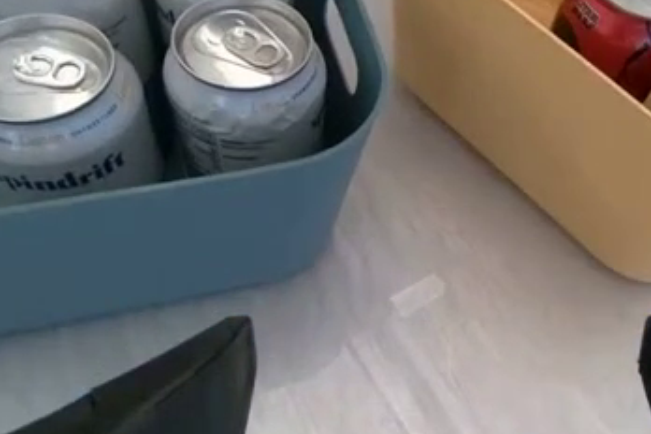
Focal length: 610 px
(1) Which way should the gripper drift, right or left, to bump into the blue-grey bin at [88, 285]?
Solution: left
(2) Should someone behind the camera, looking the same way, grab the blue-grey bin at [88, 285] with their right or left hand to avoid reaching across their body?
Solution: left
